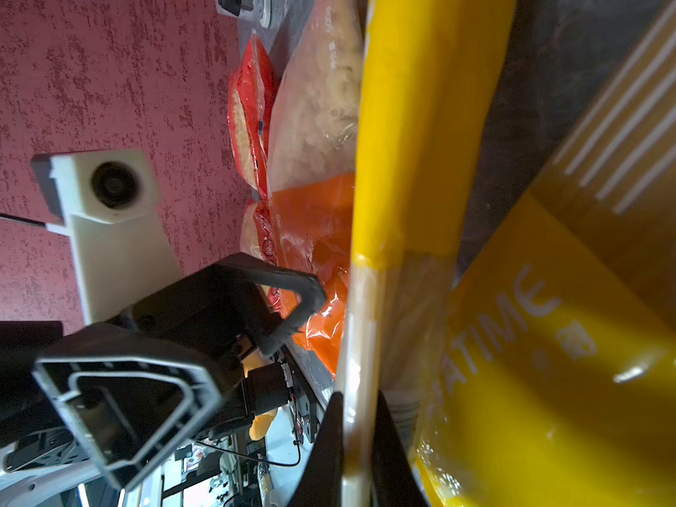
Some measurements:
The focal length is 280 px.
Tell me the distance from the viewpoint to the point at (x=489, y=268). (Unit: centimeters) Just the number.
10.5

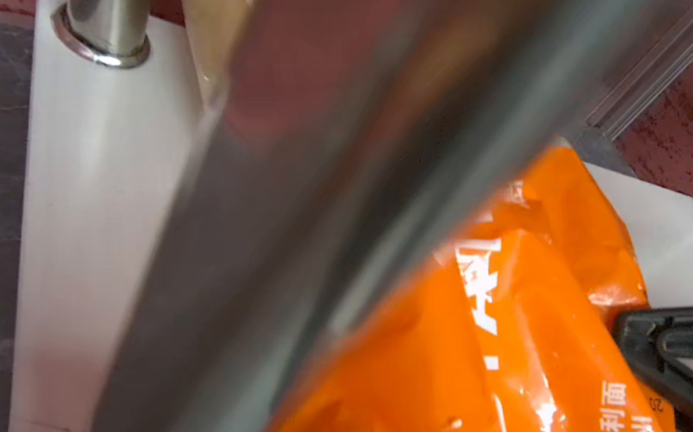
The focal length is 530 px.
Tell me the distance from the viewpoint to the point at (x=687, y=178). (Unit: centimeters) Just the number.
60.5

